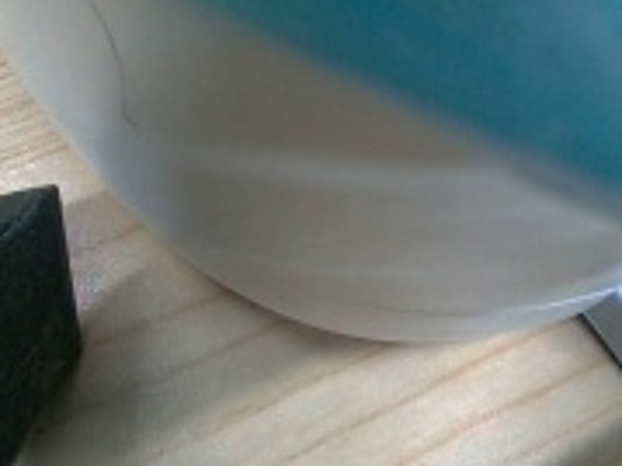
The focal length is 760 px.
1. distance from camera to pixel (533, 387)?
0.098 m
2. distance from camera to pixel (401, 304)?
0.087 m
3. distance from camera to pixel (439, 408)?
0.096 m
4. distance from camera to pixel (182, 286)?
0.102 m
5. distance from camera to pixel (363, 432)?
0.095 m
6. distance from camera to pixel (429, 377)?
0.098 m
